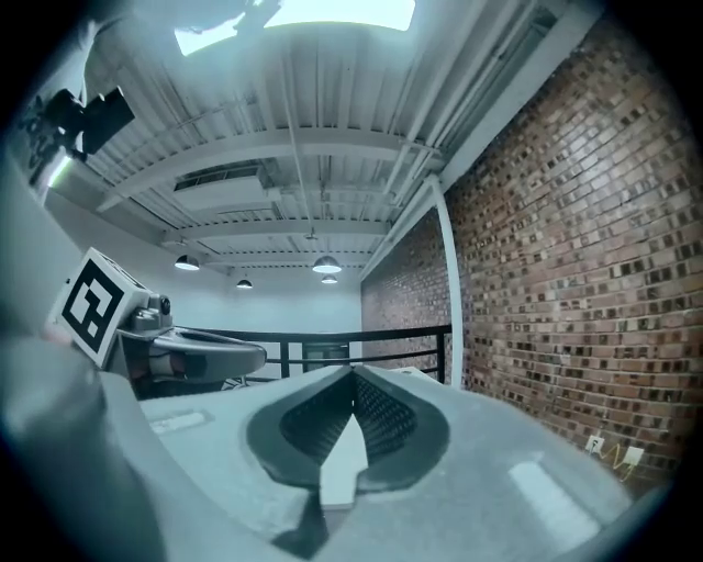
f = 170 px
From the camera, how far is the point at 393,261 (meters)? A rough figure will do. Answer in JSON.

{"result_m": 3.2}

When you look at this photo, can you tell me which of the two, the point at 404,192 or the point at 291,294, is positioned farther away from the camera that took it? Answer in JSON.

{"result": "point at 291,294"}

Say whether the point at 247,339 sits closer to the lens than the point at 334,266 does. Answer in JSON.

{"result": true}

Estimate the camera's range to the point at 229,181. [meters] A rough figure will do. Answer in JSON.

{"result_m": 1.5}

